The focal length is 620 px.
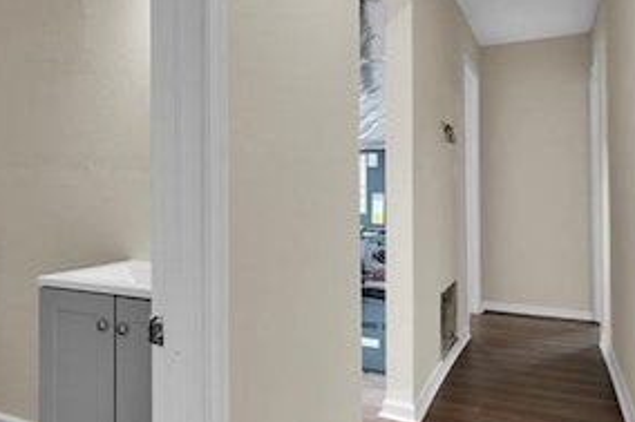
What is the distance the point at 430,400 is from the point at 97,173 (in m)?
2.10

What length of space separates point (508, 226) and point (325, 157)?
4.48 metres

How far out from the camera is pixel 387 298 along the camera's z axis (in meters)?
3.09

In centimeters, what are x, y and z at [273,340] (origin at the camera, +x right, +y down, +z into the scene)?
(-11, 29, 143)

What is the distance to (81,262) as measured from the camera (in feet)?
7.82

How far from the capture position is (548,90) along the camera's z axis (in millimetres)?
5666

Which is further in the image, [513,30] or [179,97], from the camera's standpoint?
[513,30]

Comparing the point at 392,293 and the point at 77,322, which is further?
the point at 392,293

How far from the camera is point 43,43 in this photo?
242 cm

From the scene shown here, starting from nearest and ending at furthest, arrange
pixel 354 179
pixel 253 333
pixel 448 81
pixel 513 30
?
pixel 253 333 → pixel 354 179 → pixel 448 81 → pixel 513 30

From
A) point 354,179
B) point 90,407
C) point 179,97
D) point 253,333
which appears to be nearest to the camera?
point 179,97

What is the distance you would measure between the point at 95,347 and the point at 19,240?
3.53 feet

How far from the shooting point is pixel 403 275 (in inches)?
121

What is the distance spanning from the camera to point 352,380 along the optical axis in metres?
2.05

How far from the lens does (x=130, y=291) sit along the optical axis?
164 centimetres

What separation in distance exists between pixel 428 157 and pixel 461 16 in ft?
5.66

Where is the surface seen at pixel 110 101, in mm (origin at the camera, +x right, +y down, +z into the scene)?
(-813, -429, 2289)

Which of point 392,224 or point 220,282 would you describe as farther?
point 392,224

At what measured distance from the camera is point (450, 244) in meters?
4.13

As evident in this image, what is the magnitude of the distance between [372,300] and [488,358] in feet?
2.81

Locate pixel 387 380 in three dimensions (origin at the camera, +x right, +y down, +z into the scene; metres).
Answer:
(0.31, 0.82, 3.15)

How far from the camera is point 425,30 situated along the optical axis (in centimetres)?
324

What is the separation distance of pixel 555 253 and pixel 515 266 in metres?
0.35
